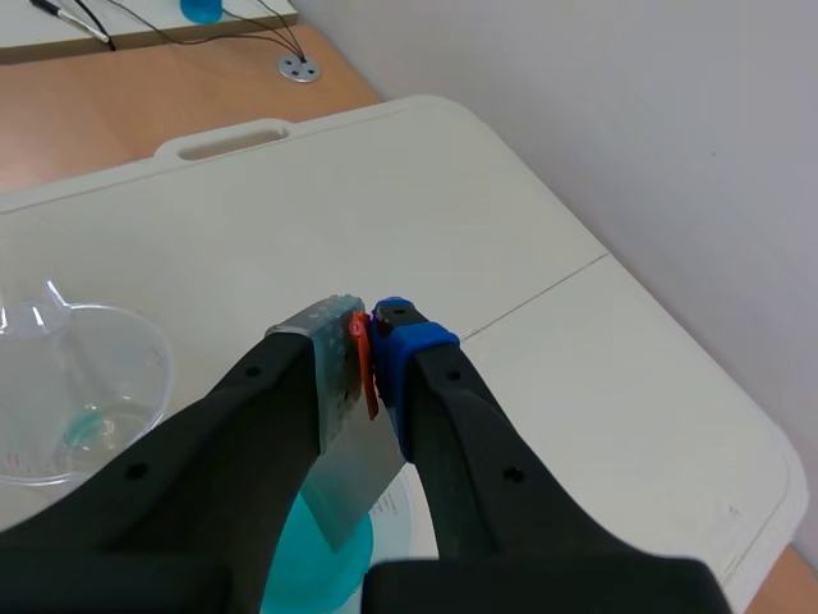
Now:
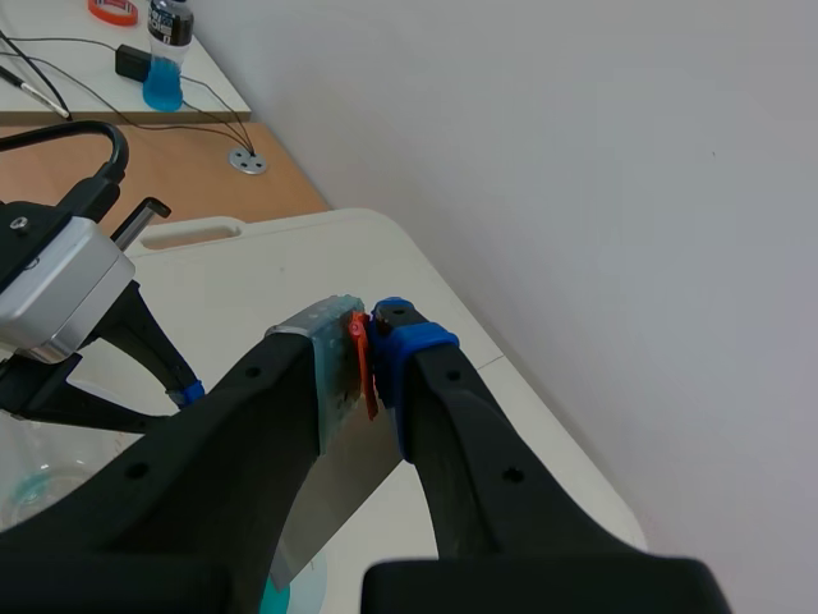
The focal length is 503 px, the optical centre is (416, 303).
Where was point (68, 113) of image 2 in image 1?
[108, 37]
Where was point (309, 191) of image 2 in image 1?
[368, 94]
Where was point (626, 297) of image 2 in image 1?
[767, 167]
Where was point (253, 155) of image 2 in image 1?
[304, 61]
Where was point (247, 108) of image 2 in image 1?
[293, 9]
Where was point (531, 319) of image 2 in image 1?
[636, 210]
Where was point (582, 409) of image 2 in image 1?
[703, 314]
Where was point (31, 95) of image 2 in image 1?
[68, 22]
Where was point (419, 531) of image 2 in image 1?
hidden
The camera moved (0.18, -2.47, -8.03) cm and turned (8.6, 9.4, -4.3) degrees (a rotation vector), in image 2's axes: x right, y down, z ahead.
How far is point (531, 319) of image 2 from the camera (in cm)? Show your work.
Match in image 1: (636, 210)
Lens distortion: small
Without the rotation = (636, 210) rotated by (-8.6, -9.4, 4.3) degrees = (544, 302)
Parallax in y = 302 - 319 = -17 px
Pixels from centre = 302 - 303 = -1 px
Depth = (focal length · move down - pixels from centre · move ahead) / parallax = (503 · (-2.47) - (-1) · (-8.03)) / (-17) = (-1242.41 - 8.03) / (-17) = -1250.44 / (-17) = 73.6 cm
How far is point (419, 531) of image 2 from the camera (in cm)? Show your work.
Match in image 1: hidden, so can't triangulate
Depth by eye ≈ 43.4 cm
